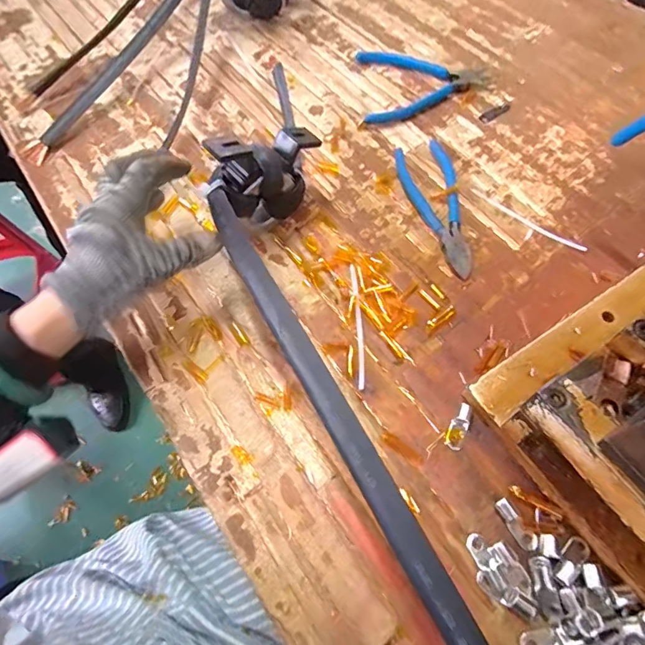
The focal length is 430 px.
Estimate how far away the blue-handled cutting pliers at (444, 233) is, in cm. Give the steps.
Edge pixels: (429, 144), (471, 272)
Physical size parallel to the image plane: about 12.3 cm
Size in pixels = sqrt((471 - 429)^2 + (272 - 144)^2) = 135 px
Distance = focal length * physical size / size in pixels = 430 * 12.3 / 135 = 39.2 cm
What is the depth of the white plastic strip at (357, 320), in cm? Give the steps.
Edge pixels: (354, 265), (362, 391)
Physical size parallel to the image plane: about 10.1 cm
Size in pixels = sqrt((362 - 354)^2 + (391 - 265)^2) = 126 px
Distance = focal length * physical size / size in pixels = 430 * 10.1 / 126 = 34.5 cm
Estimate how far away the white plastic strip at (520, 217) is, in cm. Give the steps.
Edge pixels: (471, 190), (586, 251)
Physical size parallel to the image plane: about 11.6 cm
Size in pixels = sqrt((586 - 471)^2 + (251 - 190)^2) = 130 px
Distance = focal length * physical size / size in pixels = 430 * 11.6 / 130 = 38.4 cm
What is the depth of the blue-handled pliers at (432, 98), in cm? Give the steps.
Edge pixels: (354, 55), (485, 80)
Physical size parallel to the image plane: about 14.5 cm
Size in pixels = sqrt((485 - 354)^2 + (80 - 55)^2) = 133 px
Distance = focal length * physical size / size in pixels = 430 * 14.5 / 133 = 46.9 cm
